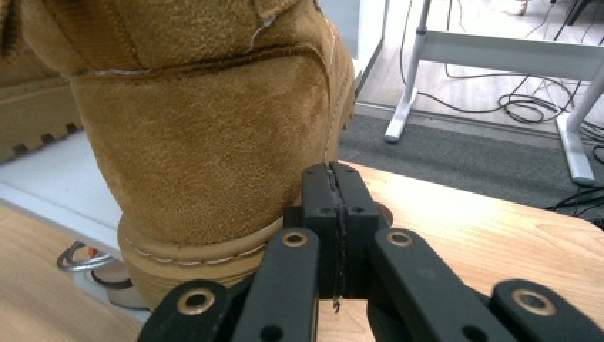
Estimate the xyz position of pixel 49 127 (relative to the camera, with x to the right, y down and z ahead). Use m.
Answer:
(-0.182, -0.031, 0.221)

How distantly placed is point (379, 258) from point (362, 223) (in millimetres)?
13

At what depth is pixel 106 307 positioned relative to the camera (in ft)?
1.024

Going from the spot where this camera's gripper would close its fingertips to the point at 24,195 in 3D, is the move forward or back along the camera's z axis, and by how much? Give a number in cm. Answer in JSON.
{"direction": "forward", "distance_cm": 8.1}

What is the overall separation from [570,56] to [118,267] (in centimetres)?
172.0

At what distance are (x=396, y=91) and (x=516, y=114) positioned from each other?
612mm

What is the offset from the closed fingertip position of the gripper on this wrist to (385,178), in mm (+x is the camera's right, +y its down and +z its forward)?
(107, 5, 315)

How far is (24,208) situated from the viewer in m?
0.185

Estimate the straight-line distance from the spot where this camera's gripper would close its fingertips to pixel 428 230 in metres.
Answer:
0.293

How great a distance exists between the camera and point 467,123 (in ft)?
5.064

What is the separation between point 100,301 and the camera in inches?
12.44

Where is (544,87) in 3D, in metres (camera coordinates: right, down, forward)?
(1.380, -0.468, 1.740)

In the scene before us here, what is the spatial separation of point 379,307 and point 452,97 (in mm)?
1887

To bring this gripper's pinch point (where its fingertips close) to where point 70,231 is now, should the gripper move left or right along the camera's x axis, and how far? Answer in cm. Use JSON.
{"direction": "left", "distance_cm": 14.0}

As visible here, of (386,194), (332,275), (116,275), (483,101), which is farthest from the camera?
(483,101)

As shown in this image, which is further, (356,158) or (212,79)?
(356,158)

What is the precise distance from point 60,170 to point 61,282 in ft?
0.658

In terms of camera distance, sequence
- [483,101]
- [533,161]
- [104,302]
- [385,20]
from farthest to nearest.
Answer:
[385,20] > [483,101] > [533,161] > [104,302]

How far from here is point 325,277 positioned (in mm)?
82

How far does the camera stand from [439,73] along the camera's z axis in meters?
1.904

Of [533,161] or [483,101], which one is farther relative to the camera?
[483,101]

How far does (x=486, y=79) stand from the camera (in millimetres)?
1840

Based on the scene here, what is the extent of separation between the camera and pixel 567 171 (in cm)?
127.5

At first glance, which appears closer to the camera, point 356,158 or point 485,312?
point 485,312

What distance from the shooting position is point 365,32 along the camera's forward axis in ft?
5.318

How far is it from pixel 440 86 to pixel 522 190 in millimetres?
817

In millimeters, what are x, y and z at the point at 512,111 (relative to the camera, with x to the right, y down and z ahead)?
(1095, -303, 1597)
